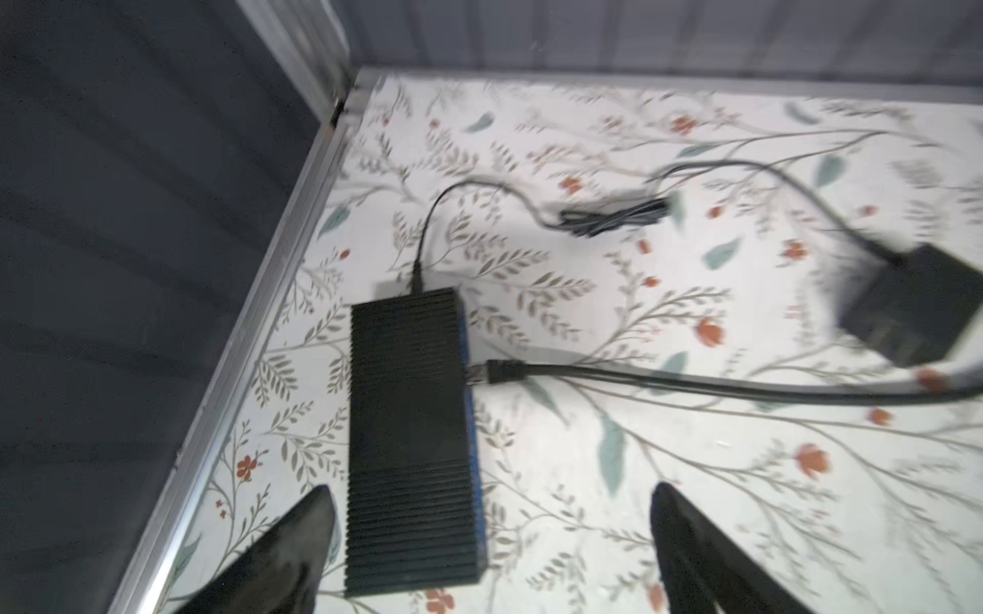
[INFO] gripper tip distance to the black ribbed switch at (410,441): 9.7 cm.
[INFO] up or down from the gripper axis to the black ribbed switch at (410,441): Down.
